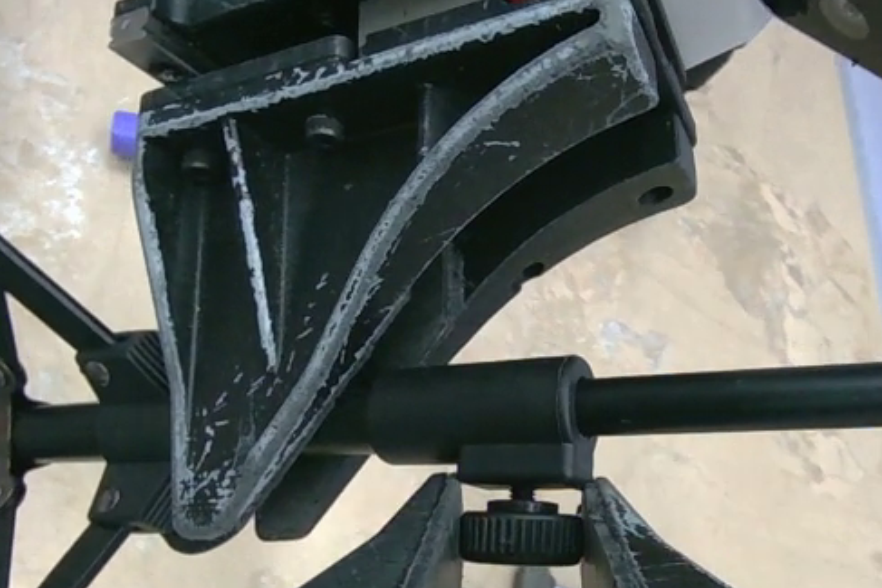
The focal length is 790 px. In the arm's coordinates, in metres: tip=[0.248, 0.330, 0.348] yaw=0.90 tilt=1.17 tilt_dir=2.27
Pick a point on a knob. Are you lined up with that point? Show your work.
Knob: at (522, 536)
Going straight down, the gripper lands at: (524, 493)
Error right in the picture ≈ -0.008 m
Error up in the picture ≈ -0.010 m
Picture right, in the arm's axes = (cos(yaw), sin(yaw)) = (cos(0.90), sin(0.90)) = (0.622, 0.783)
Picture up, in the arm's axes = (-sin(yaw), cos(yaw)) = (-0.783, 0.622)
Move = error right × picture right + error up × picture up = -0.008 × (0.622, 0.783) + (-0.010) × (-0.783, 0.622) = (0.003, -0.012) m
New position = tip + move = (0.248, 0.330) + (0.003, -0.012) = (0.251, 0.318) m
Distance to move = √(0.003² + (-0.012)²) = 0.012 m
Lined up (within 0.02 m)? 0.012 < 0.02, so yes
